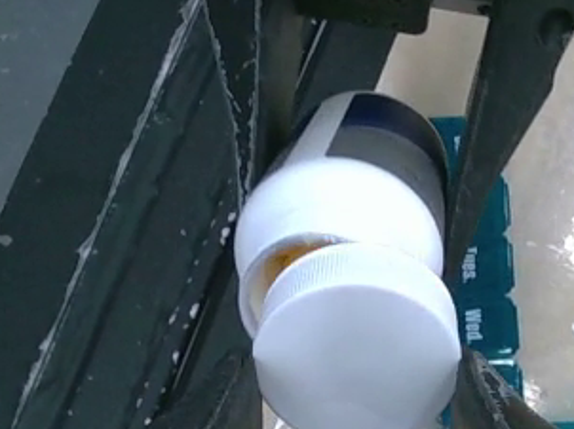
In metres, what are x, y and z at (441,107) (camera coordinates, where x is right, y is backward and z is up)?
(0.079, -0.379, 0.054)

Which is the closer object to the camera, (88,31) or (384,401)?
(384,401)

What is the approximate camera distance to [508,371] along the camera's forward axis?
0.322 m

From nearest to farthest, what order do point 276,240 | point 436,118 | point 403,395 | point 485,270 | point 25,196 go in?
point 403,395 → point 276,240 → point 485,270 → point 436,118 → point 25,196

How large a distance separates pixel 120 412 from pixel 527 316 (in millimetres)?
201

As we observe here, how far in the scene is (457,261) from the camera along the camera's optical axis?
7.93 inches

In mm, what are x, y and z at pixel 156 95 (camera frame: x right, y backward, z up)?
(-64, -392, 59)

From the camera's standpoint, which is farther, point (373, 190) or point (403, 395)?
point (373, 190)

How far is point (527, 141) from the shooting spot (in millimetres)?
368

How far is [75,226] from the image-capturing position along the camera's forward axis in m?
0.381

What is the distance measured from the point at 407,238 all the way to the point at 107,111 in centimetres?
26.4

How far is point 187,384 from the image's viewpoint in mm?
366

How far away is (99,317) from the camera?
371 millimetres

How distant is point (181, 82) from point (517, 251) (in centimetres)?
18.9

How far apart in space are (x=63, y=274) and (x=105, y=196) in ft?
0.142

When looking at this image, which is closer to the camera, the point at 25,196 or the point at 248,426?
the point at 248,426

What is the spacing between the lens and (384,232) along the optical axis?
0.159 m

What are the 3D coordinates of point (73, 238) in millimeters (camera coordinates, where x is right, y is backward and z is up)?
(-104, -380, -12)

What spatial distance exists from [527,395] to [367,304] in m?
0.246

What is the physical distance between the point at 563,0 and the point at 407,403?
0.095 metres

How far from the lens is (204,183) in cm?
38.1

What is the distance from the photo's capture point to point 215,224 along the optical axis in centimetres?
37.6

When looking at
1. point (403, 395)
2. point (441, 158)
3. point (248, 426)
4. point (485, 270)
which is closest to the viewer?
point (248, 426)
